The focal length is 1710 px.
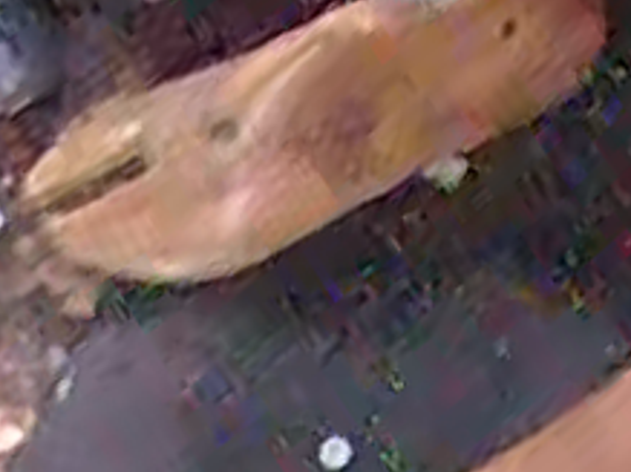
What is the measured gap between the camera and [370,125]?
650mm

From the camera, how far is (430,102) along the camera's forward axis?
25.66 inches

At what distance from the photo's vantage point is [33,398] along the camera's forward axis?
2.284ft

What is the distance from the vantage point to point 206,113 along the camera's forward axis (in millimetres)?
666

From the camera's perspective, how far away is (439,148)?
659 millimetres

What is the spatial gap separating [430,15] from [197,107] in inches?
3.89

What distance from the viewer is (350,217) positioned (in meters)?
0.659

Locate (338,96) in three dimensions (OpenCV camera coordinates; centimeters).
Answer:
(0.9, -5.2, 64.3)

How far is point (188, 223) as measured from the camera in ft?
2.218

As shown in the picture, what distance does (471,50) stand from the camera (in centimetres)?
64.7

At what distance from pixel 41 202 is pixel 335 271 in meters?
0.129

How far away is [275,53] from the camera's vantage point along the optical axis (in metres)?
0.648

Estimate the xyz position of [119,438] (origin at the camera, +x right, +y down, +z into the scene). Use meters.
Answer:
(-0.079, 0.082, 0.687)

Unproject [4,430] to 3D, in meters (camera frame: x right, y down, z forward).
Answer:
(-0.127, 0.079, 0.695)
